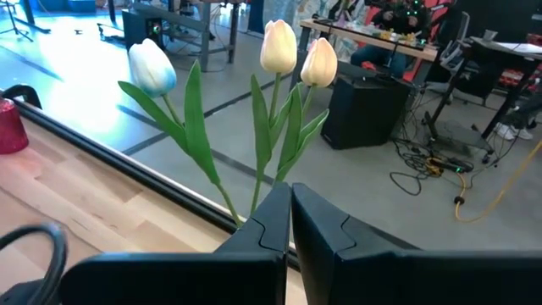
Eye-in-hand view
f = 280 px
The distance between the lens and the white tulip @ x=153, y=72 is 21.6 centimeters.
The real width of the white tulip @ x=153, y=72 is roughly 3.1 centimeters.
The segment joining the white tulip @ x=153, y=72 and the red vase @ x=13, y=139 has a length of 47.9 centimeters.
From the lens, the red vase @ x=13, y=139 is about 50.3 centimeters away.
